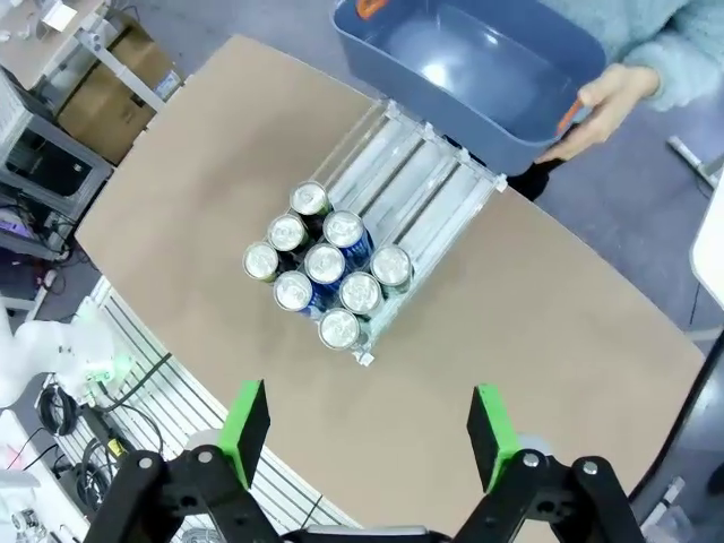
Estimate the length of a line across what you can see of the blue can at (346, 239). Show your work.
Real span ≈ 4.4 cm
Edges: (338, 248), (362, 224)
Span in pixels = √((362 − 338)² + (248 − 224)²) = 34 px
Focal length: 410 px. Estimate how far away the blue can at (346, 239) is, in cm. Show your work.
Distance = focal length × real span / span in pixels = 410 × 4.4 / 34 = 53.1 cm
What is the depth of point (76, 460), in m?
0.822
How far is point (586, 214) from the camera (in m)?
1.503
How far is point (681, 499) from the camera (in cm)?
113.4
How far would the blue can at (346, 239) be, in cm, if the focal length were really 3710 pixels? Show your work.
Distance = focal length × real span / span in pixels = 3710 × 4.4 / 34 = 480.1 cm
